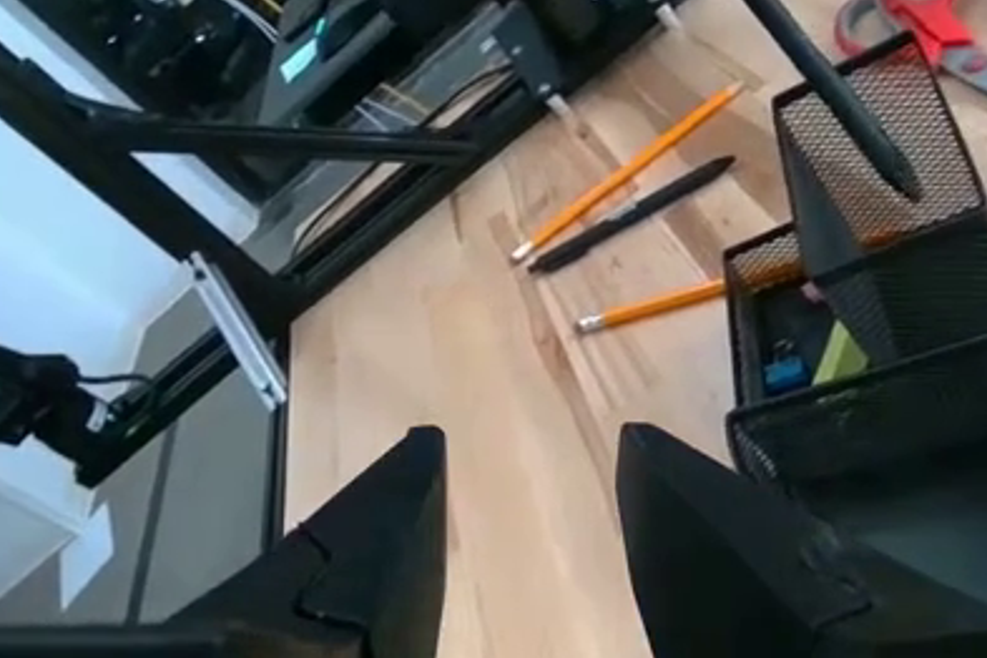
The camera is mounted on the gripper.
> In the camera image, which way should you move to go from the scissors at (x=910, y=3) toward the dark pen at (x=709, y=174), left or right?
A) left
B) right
A) left
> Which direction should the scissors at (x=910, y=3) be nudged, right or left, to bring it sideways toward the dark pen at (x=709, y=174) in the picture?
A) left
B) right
A) left
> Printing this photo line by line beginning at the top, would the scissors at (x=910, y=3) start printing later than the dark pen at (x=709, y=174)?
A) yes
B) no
B) no
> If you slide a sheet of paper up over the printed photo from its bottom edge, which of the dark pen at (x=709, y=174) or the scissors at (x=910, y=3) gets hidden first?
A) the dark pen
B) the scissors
A) the dark pen
